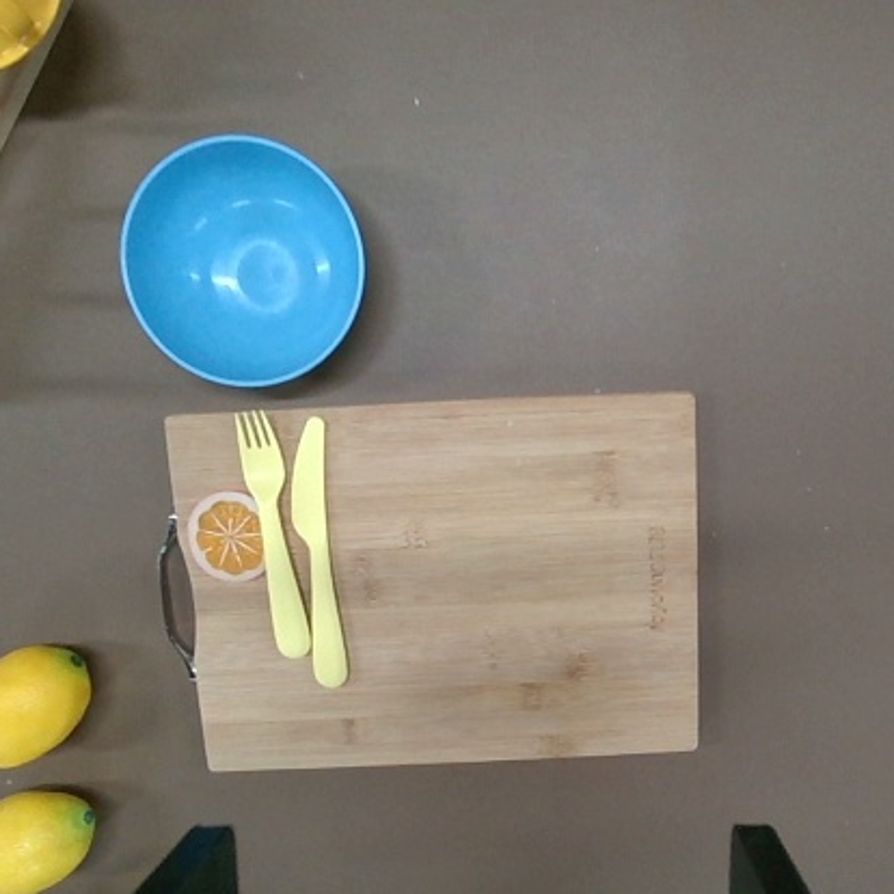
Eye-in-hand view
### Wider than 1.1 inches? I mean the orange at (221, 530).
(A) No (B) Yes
(B)

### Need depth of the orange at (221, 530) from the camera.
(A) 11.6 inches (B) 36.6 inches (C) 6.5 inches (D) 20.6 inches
(D)

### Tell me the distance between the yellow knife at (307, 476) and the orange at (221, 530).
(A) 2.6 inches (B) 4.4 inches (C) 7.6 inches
(A)

